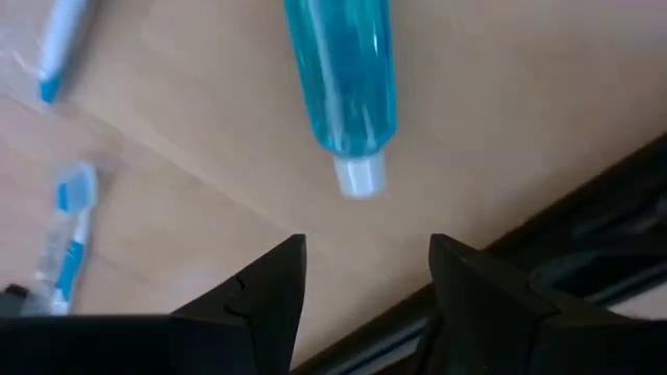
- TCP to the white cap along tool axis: 0.065 meters
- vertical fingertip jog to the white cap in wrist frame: 0.005 meters up
